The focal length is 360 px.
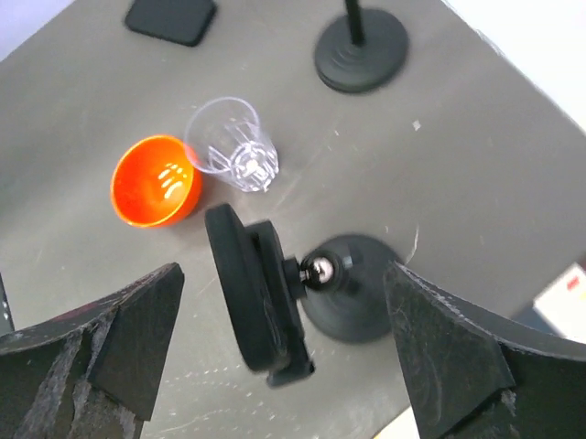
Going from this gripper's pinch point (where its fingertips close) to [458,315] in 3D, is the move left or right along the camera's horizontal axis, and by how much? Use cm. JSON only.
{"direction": "right", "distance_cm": 4.6}

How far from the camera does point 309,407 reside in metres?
0.362

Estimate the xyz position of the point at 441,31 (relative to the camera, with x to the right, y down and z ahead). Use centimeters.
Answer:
(17.5, -22.4, 41.7)

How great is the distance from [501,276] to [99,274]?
1.562 feet

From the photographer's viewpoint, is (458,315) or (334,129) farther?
(334,129)

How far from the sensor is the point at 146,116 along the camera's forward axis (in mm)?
513

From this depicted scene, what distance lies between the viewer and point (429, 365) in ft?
0.337

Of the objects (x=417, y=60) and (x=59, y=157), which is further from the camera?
(x=59, y=157)

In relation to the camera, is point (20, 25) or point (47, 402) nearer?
point (47, 402)

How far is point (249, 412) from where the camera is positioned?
378mm

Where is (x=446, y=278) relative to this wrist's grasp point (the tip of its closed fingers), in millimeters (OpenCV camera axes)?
(156, 35, 206)

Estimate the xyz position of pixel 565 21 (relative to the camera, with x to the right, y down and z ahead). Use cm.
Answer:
(27.5, -20.3, 35.9)

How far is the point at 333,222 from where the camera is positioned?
400mm

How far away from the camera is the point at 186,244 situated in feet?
1.464

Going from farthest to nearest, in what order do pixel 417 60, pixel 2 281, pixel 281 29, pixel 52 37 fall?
1. pixel 52 37
2. pixel 2 281
3. pixel 281 29
4. pixel 417 60

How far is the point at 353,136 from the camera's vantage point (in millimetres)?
417

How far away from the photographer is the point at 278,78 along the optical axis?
18.27 inches

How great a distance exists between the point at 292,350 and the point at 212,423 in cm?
26.0

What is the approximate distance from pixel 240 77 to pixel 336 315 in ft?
1.094

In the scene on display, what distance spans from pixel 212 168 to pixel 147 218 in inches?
4.08

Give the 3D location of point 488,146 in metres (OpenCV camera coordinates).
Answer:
(0.205, -0.079, 0.373)

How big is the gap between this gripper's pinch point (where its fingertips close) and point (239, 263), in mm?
19

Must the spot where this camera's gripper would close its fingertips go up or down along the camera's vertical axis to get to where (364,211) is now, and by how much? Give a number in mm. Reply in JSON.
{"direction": "up", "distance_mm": 32}

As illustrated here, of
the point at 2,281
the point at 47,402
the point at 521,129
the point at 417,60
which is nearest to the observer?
the point at 47,402

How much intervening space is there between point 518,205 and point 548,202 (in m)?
0.027

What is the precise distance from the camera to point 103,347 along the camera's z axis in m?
0.085

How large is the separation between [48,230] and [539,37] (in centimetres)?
66.6
